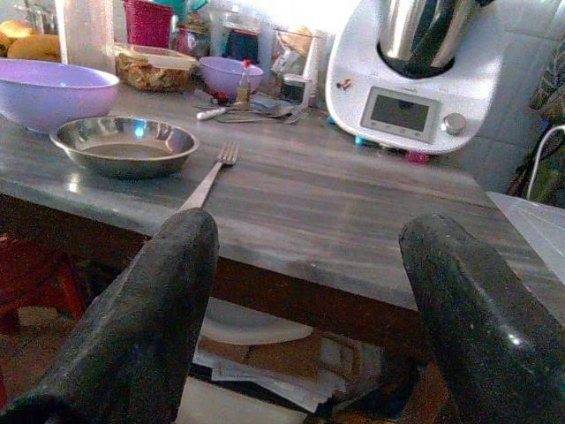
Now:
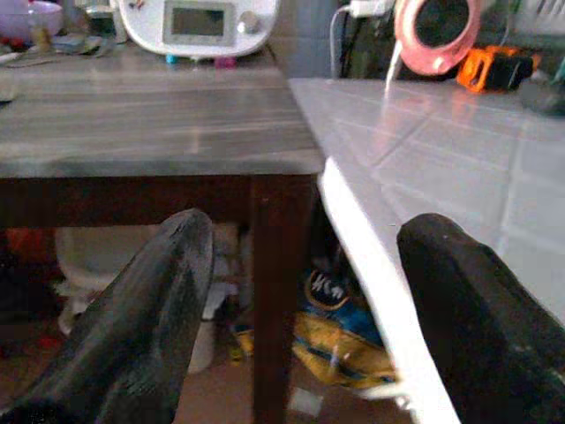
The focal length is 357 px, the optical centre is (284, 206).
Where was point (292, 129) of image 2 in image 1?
[542, 280]
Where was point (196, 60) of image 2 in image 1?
[384, 147]
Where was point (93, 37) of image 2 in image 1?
[283, 102]
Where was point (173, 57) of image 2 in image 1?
[362, 140]
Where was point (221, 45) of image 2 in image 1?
[417, 139]
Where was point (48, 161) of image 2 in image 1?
[290, 259]
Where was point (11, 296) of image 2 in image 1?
hidden
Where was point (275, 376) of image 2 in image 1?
out of view
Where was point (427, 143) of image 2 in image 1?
out of view
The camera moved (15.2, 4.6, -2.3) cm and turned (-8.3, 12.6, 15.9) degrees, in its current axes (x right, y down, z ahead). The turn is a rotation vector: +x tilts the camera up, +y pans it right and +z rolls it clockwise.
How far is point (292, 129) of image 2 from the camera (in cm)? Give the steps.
Match in image 1: (542, 280)
Lens distortion: small
Corrected for the turn = (542, 280) rotated by (8.3, -12.6, -15.9) degrees = (439, 168)
Parallax in x = 439 − 292 = 147 px
Pixels from centre = 439 − 284 = 155 px
Depth = (focal length × move right − pixels from centre × move ahead) / parallax = (357 × 15.2 − 155 × (-2.3)) / 147 = (5426.4 − (-356.5)) / 147 = 5782.9 / 147 = 39.3 cm
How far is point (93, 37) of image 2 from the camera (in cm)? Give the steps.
Match in image 1: (283, 102)
Lens distortion: small
Corrected for the turn = (283, 102) rotated by (8.3, -12.6, -15.9) degrees = (163, 55)
Parallax in x = 163 − 93 = 70 px
Pixels from centre = 163 − 284 = -121 px
Depth = (focal length × move right − pixels from centre × move ahead) / parallax = (357 × 15.2 − (-121) × (-2.3)) / 70 = (5426.4 − 278.3) / 70 = 5148.1 / 70 = 73.5 cm
